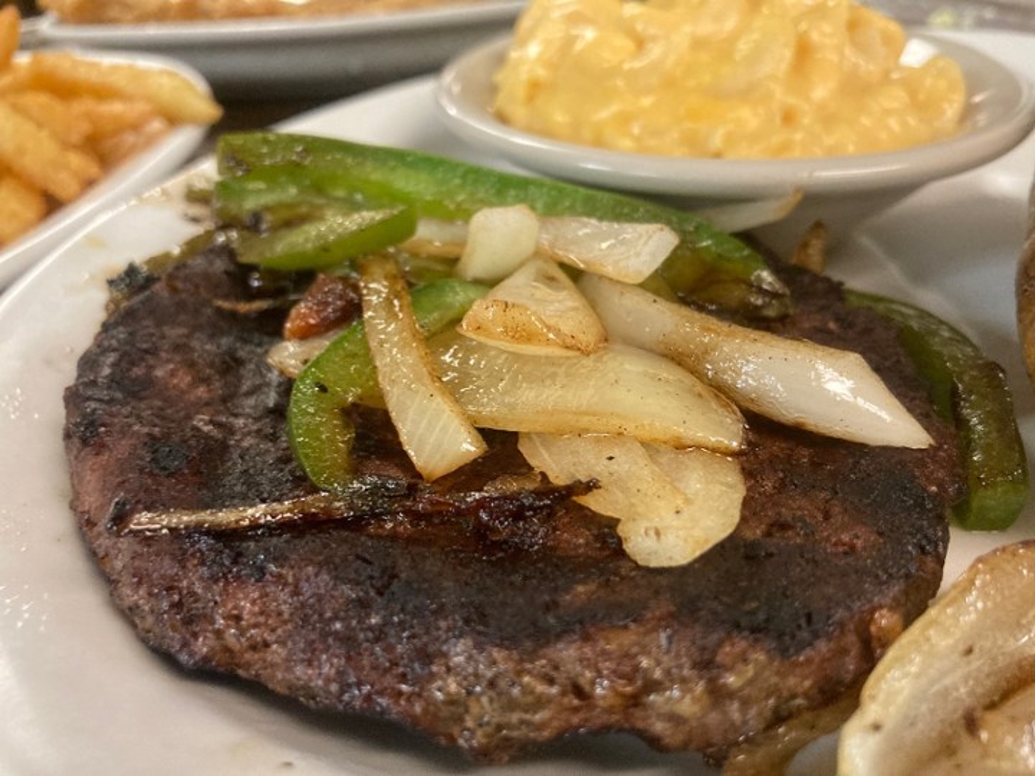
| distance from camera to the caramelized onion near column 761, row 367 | 8 inches |
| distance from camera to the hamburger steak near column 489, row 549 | 7 inches |
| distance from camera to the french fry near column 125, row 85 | 14 inches |
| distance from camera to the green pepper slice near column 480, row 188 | 9 inches |
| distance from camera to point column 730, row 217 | 10 inches |
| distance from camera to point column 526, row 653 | 6 inches |
